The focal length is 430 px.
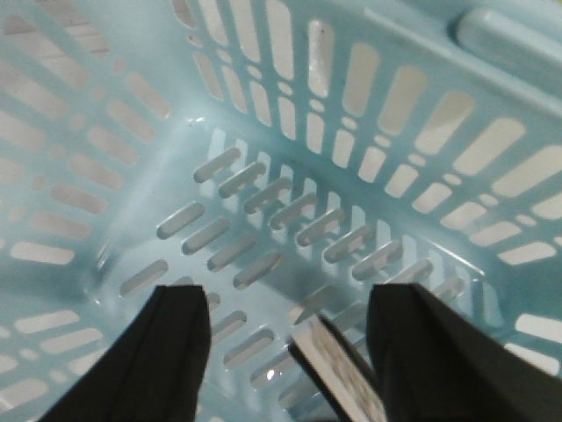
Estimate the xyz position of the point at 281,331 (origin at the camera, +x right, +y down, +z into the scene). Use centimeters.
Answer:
(0.2, 8.7, 28.8)

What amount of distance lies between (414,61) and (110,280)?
24.7cm

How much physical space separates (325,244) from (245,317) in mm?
73

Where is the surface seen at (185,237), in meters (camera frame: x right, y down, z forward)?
(-0.065, 0.026, 0.306)

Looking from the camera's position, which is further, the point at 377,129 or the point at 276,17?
the point at 377,129

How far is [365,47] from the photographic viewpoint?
0.16 metres

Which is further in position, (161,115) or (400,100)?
(161,115)

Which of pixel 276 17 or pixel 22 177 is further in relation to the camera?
pixel 22 177

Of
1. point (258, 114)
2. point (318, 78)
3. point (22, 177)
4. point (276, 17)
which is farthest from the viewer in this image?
point (258, 114)

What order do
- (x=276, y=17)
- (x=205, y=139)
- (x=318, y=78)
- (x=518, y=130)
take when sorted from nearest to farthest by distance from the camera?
1. (x=518, y=130)
2. (x=276, y=17)
3. (x=318, y=78)
4. (x=205, y=139)

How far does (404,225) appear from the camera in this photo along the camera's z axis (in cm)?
29.1

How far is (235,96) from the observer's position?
277 mm

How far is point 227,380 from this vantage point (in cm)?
28.5

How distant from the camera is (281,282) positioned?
29.4cm

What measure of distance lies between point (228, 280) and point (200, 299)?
19.2 centimetres

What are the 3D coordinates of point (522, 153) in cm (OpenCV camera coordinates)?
(9.1, -1.8, 16.3)

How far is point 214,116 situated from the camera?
1.032 ft

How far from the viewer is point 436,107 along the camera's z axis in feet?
0.55

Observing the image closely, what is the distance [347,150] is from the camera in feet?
0.83

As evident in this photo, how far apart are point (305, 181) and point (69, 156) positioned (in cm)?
15.0

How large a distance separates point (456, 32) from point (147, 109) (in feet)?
0.64

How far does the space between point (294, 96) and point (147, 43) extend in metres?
0.09

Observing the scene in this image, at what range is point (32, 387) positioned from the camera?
20.3 centimetres
